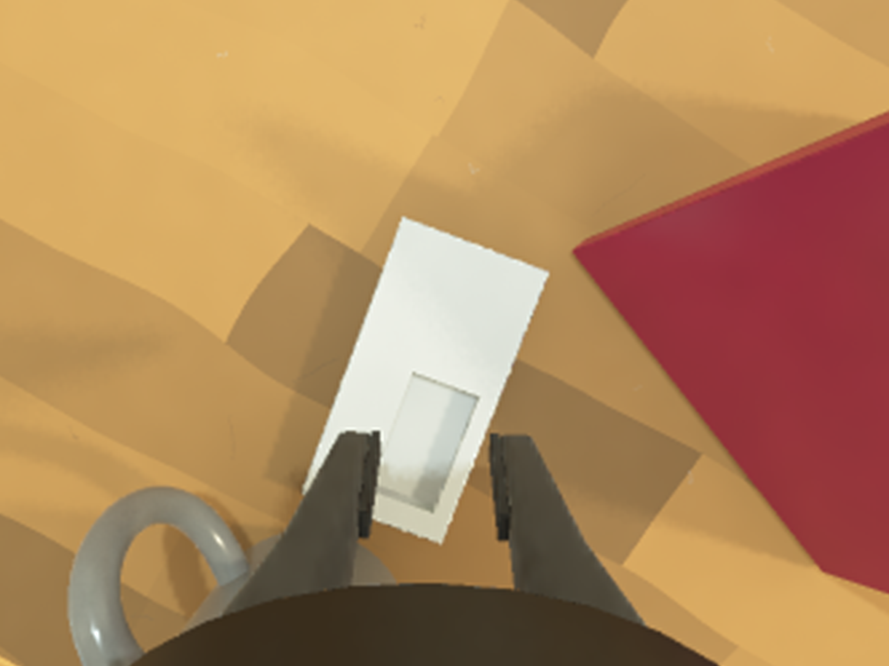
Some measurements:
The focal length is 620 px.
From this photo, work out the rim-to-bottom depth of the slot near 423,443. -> 0.6 centimetres
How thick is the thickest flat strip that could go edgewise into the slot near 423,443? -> 2.2 centimetres
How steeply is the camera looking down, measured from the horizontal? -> 81 deg
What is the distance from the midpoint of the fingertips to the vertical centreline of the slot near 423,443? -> 2.3 centimetres
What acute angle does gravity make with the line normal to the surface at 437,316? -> 0 deg
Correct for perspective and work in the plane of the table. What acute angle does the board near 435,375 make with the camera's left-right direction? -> 69 deg
